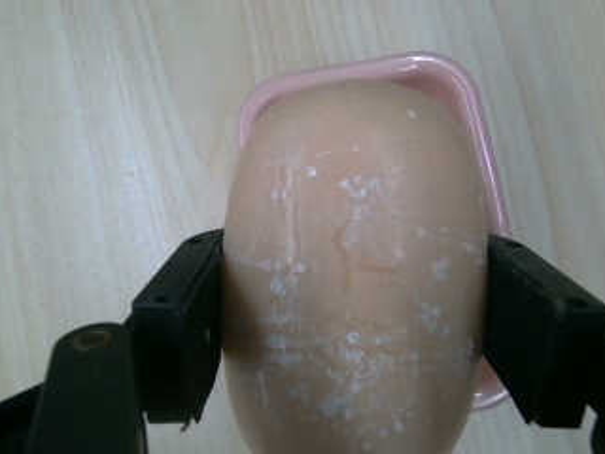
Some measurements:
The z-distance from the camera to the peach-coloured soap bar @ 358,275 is 2.7 inches.
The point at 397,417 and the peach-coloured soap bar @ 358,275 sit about 0.9 inches from each other.
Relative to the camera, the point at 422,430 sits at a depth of 2.7 inches.
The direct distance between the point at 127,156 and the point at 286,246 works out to 5.1 inches.
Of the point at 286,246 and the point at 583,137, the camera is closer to the point at 286,246.
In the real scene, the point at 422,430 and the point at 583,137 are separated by 6.2 inches, point to point.
